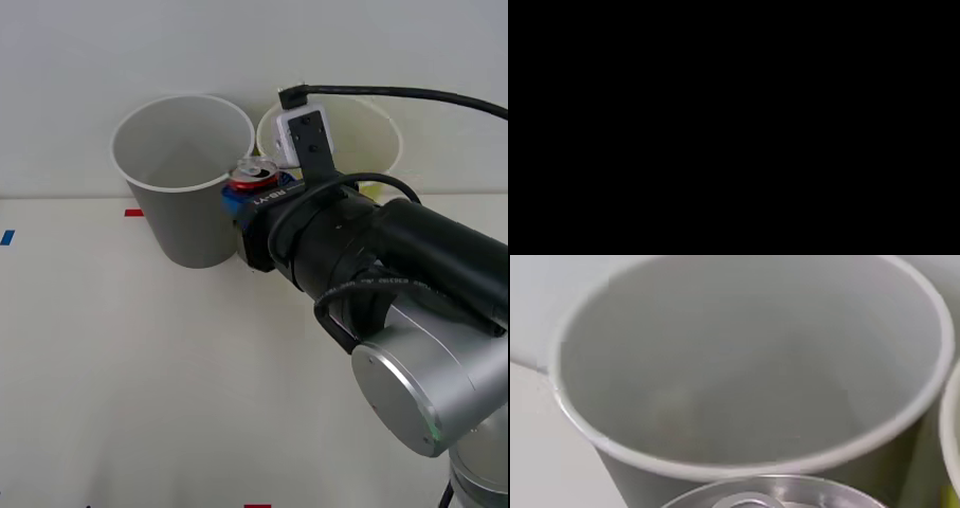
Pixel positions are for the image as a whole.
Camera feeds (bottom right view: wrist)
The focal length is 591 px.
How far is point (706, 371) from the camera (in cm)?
42.2
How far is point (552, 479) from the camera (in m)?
0.536
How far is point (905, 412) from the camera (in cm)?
25.2
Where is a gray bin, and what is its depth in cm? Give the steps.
Pixel: (625, 471)
Opposite edges: (553, 386), (949, 362)
Apparent size = sqrt((949 - 553)^2 + (386 - 362)^2) = 397 px
True size: about 18.8 cm
Depth = focal length * true size / apparent size = 591 * 18.8 / 397 = 28.0 cm
